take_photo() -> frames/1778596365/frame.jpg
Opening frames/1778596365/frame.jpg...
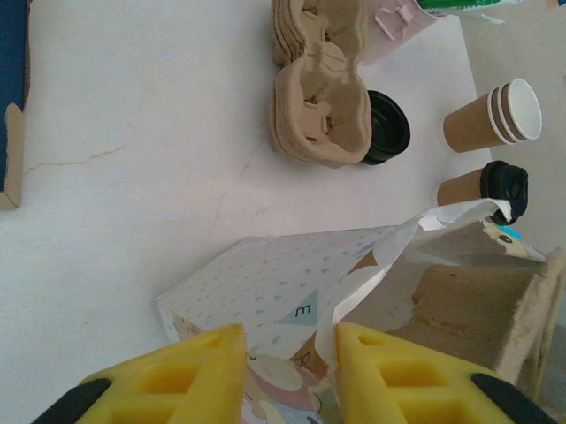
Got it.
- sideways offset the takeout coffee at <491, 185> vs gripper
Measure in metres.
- right 0.264 m
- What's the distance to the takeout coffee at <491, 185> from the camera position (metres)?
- 0.445 m
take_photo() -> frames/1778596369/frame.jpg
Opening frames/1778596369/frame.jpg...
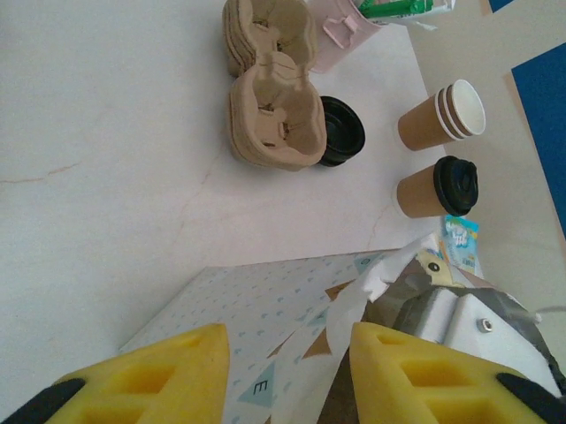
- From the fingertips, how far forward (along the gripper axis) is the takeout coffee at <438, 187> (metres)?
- 0.377 m
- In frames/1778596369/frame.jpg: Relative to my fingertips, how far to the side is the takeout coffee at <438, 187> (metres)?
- right 0.209 m
